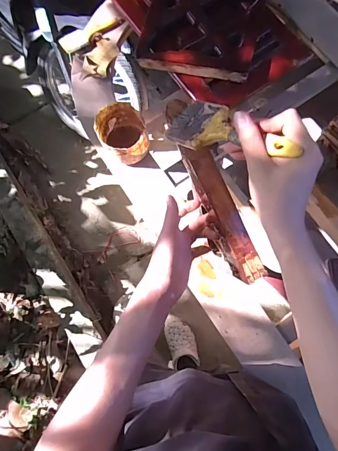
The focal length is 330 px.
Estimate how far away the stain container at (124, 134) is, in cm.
82.3
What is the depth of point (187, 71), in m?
0.861
